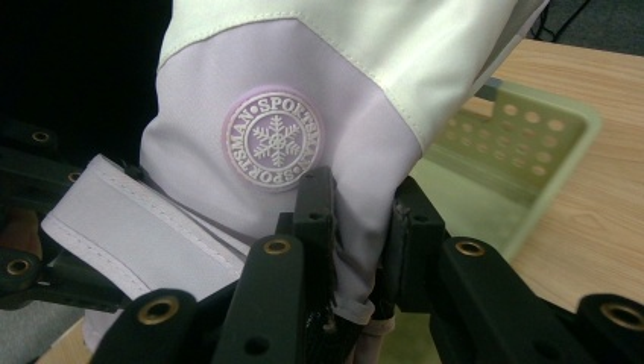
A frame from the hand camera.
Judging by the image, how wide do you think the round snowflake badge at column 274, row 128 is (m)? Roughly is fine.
0.03 metres
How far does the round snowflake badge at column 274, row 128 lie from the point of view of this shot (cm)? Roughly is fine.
9 centimetres
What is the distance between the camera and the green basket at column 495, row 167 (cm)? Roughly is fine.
28 centimetres
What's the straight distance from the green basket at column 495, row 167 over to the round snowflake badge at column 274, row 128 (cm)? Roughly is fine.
24 centimetres
